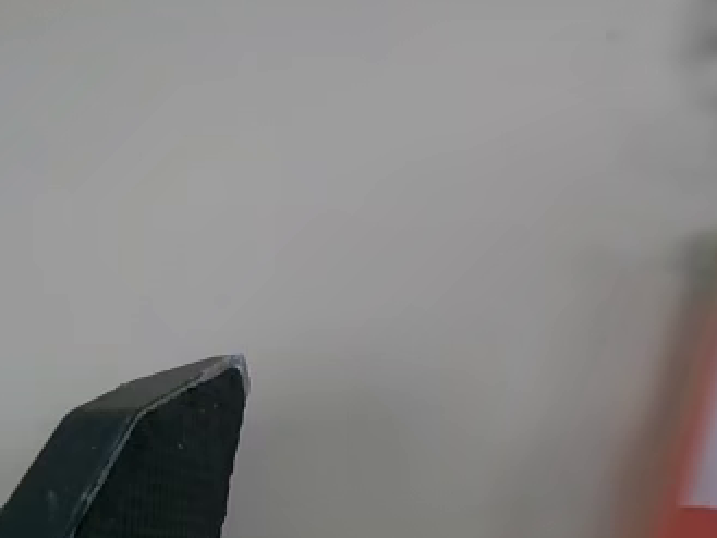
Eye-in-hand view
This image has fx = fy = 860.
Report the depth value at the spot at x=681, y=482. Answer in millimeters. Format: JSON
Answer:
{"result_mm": 163}
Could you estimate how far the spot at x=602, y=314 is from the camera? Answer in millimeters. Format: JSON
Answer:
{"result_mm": 210}
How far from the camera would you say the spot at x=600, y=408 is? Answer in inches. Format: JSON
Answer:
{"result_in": 7.4}
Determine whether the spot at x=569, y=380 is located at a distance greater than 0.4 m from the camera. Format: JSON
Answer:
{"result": false}
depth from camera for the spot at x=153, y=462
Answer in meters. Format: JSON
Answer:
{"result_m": 0.078}
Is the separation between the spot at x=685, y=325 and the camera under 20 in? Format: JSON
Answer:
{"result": true}
